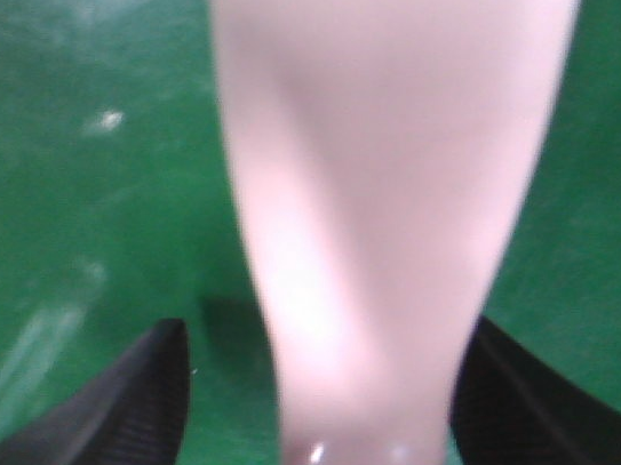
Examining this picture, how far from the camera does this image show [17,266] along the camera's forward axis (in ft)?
0.465

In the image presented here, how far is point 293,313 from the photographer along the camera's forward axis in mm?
95

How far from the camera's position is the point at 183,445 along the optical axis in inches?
6.79

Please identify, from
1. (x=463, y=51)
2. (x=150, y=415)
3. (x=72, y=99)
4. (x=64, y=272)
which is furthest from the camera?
(x=64, y=272)

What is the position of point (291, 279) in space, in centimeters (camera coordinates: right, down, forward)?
(-0.3, 0.8, 9.7)

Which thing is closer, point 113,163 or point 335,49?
point 335,49

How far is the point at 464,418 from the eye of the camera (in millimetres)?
109

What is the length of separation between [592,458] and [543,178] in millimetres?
81

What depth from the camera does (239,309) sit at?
15.0 cm

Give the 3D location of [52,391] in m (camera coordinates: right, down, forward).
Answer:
(-0.072, 0.044, 0.161)

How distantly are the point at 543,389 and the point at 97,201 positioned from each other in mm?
103

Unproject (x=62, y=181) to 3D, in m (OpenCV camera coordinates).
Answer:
(-0.057, -0.012, 0.132)

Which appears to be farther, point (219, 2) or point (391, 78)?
point (219, 2)

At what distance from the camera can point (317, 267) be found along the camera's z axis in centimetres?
9.2

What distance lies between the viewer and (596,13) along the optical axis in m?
0.116

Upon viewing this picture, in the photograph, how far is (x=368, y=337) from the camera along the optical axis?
0.296 ft

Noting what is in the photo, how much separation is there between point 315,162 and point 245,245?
61mm

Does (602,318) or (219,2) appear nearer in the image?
(219,2)

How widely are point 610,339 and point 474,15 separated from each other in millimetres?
120

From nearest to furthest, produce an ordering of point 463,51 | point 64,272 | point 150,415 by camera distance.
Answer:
point 463,51, point 150,415, point 64,272

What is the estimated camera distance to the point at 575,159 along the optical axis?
13.2 centimetres

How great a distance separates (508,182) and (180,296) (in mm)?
86

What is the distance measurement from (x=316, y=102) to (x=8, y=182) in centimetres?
8.7
